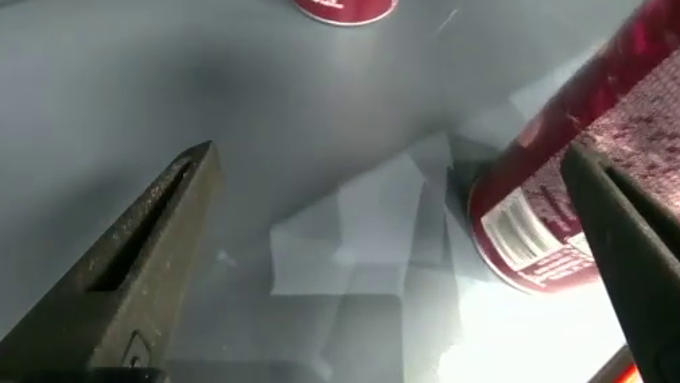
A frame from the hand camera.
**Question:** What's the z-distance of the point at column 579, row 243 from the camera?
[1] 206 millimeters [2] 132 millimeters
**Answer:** [2]

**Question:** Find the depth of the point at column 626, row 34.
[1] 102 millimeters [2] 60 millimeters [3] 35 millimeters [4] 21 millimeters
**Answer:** [1]

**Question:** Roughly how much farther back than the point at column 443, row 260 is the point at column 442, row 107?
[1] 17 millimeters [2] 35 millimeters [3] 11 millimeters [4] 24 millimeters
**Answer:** [2]

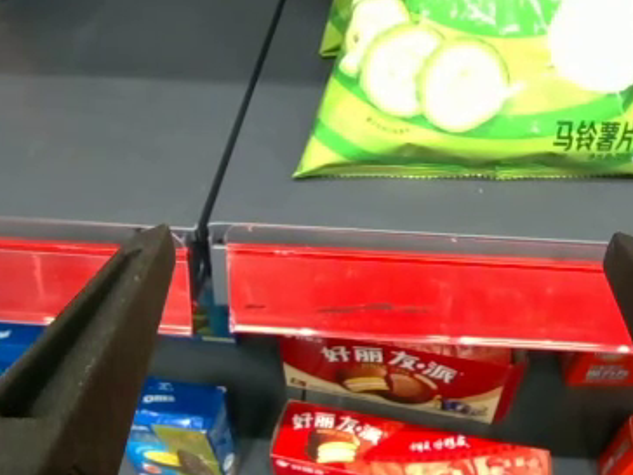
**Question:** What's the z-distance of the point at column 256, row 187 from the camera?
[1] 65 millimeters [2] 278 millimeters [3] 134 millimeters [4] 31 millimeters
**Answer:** [2]

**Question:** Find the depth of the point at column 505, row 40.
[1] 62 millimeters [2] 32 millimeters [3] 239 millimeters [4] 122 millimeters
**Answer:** [3]

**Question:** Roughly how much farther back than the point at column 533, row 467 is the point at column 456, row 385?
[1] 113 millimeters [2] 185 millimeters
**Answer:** [1]

